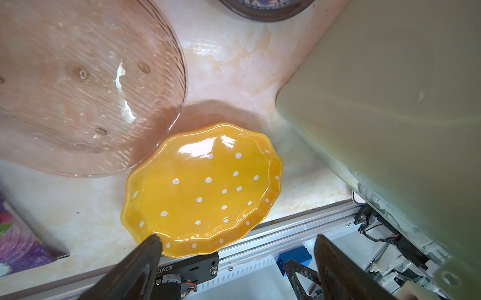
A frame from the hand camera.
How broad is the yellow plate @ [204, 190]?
18.8 centimetres, roughly.
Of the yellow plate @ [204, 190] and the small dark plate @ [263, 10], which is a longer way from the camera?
Farther: the yellow plate
